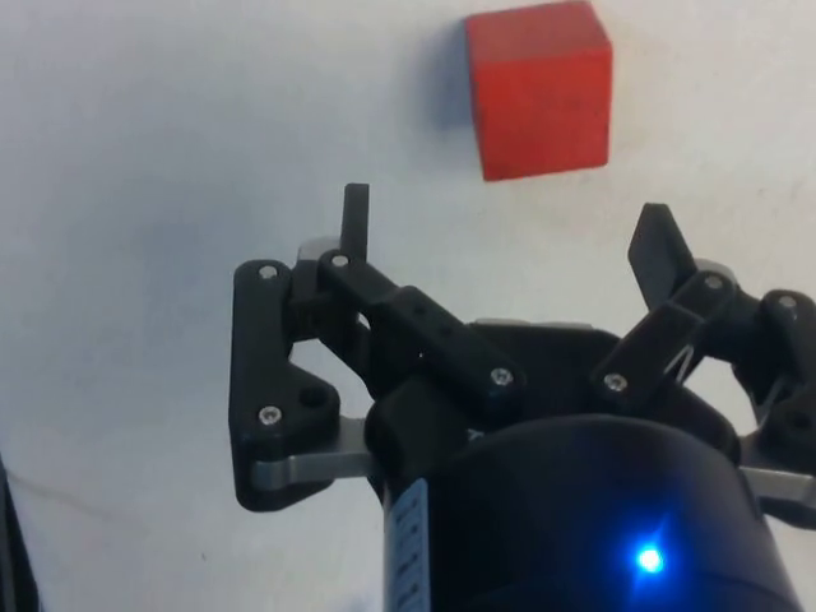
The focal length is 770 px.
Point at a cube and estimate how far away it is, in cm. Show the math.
Position in the image: (537, 88)
Edge pixels: (472, 97), (612, 81)
Span in the image = sqrt((612 - 472)^2 + (97 - 81)^2) = 141 px
Real span: about 5.1 cm
Depth = focal length * real span / span in the image = 770 * 5.1 / 141 = 27.9 cm
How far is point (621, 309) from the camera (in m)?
0.43
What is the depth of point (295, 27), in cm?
32.6
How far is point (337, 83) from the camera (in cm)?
34.1
